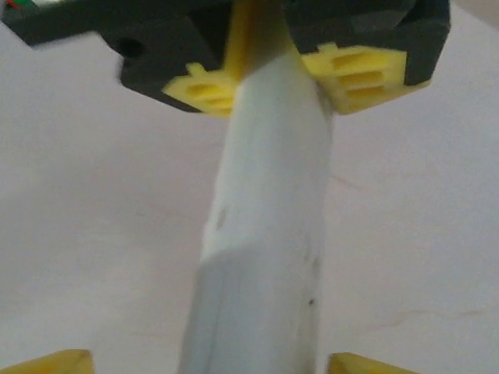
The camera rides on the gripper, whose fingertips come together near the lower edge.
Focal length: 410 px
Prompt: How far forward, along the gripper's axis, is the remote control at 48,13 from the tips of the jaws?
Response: ~1 cm

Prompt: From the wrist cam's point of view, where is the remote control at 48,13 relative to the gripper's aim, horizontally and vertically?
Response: left: 3 cm, up: 7 cm

